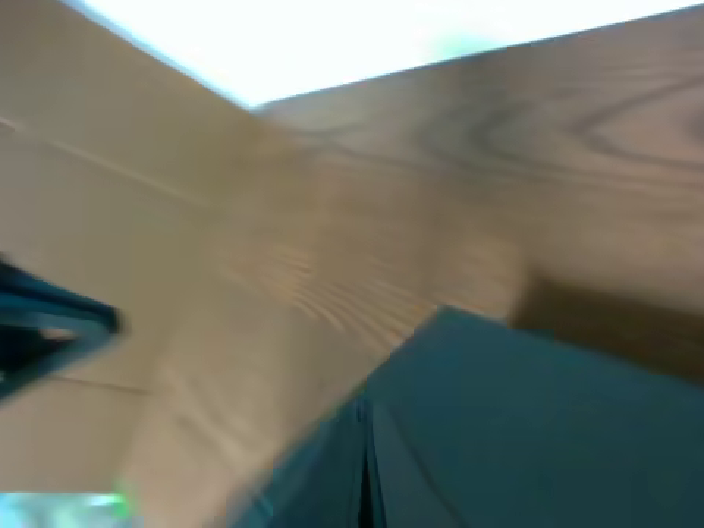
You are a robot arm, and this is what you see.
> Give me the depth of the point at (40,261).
Estimated at 80.0 cm.
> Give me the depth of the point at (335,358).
Estimated at 55.9 cm.
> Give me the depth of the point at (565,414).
Estimated at 26.5 cm.
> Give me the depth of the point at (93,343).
Estimated at 25.5 cm.
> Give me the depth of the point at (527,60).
Estimated at 47.2 cm.
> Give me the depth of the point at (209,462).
Estimated at 70.4 cm.
